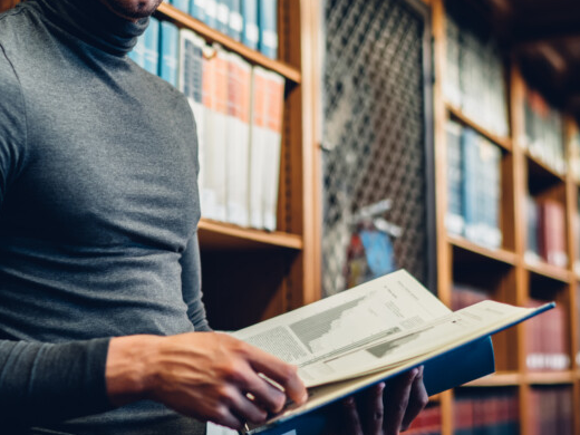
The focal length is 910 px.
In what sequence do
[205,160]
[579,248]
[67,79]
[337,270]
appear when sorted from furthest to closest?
[579,248] → [337,270] → [205,160] → [67,79]

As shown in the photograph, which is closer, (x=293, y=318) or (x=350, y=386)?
(x=350, y=386)

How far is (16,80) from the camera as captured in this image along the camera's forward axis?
929 millimetres

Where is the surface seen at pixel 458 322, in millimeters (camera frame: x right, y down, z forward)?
(182, 115, 998)

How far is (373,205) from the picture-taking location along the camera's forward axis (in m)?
2.33

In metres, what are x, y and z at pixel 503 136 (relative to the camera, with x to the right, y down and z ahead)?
(0.75, -0.29, 3.28)

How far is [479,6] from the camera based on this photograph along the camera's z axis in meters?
3.13

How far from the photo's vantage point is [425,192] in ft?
8.48

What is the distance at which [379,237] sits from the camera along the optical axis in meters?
2.29

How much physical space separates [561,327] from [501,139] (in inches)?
41.4

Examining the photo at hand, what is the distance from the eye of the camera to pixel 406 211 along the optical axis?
2523 mm

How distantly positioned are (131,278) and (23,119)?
22 centimetres

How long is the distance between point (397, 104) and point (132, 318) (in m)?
1.65

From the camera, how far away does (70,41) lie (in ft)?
3.47

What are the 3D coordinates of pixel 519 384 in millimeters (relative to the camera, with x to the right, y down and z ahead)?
(797, 583, 3229)

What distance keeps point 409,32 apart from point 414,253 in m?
0.62

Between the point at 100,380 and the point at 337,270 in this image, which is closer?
the point at 100,380

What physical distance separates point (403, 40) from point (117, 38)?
157 cm

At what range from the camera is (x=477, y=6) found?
312cm

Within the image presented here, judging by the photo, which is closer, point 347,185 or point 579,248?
point 347,185

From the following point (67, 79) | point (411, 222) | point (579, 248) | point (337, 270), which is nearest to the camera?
point (67, 79)

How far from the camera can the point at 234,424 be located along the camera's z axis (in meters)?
0.84

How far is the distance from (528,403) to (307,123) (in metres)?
1.76
